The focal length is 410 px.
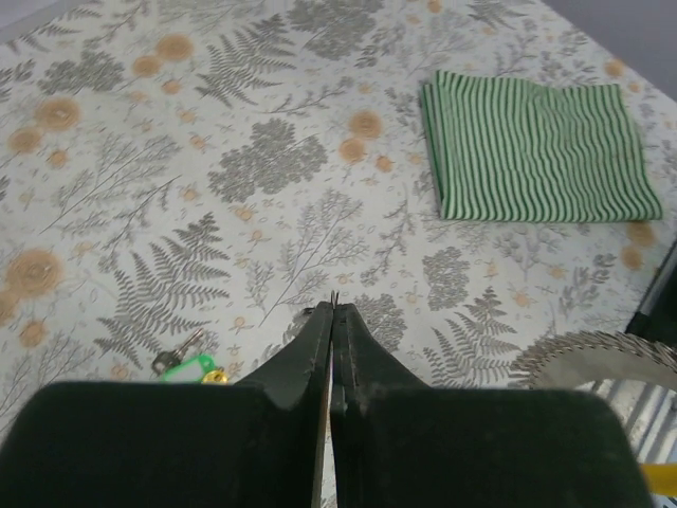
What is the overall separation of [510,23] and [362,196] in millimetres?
372

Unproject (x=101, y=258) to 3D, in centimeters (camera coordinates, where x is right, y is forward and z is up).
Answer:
(-22.3, 37.9, 0.1)

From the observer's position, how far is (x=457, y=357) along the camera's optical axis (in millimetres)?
404

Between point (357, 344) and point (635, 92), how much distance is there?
0.683m

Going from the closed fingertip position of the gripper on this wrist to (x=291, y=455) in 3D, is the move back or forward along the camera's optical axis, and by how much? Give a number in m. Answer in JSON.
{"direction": "back", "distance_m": 0.094}

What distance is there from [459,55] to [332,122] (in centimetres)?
21.4

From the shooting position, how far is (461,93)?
0.491m

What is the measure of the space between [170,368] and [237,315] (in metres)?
0.072

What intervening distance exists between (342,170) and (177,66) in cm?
22.5

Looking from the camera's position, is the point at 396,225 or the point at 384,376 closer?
the point at 384,376

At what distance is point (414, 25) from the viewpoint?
548mm

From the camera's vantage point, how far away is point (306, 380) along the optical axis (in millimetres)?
77

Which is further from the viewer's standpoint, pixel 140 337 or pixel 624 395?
pixel 624 395

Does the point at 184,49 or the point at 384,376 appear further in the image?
the point at 184,49

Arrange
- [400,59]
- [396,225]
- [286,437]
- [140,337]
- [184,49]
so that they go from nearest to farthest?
[286,437]
[140,337]
[396,225]
[184,49]
[400,59]

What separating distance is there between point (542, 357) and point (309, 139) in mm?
329

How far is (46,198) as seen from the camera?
0.389 meters

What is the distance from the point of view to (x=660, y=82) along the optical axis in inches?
24.35

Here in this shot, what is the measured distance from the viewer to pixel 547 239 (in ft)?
1.535

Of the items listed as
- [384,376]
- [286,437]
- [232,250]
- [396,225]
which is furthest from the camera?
[396,225]

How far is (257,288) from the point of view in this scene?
39.4 centimetres

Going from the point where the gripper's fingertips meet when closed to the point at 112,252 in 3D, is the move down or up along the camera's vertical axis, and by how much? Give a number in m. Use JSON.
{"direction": "up", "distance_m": 0.025}

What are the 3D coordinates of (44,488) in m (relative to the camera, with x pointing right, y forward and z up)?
(-0.021, 0.029, -0.016)

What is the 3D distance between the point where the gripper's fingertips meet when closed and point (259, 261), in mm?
265

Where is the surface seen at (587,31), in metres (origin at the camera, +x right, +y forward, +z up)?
(0.378, 0.623, 0.350)

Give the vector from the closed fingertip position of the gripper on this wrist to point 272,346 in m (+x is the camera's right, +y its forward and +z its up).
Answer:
(-0.059, 0.229, -0.061)

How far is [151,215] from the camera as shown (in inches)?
15.77
